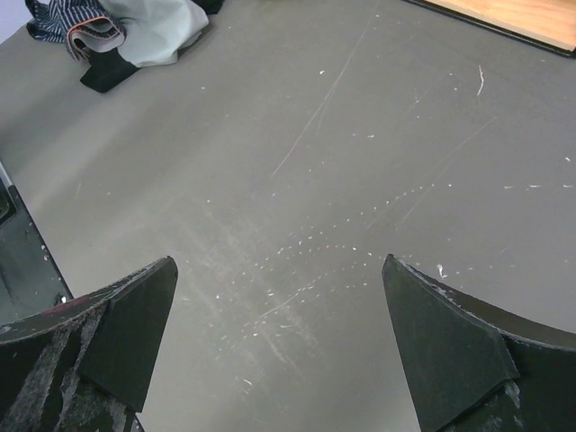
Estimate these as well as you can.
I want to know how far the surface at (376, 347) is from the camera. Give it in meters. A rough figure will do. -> About 0.32 m.
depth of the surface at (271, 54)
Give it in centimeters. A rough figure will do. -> Close to 47 cm.
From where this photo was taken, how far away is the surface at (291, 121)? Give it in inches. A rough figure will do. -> About 17 in.
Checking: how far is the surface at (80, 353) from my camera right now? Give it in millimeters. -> 81 mm.
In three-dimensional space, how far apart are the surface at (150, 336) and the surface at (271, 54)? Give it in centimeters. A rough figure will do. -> roughly 43 cm
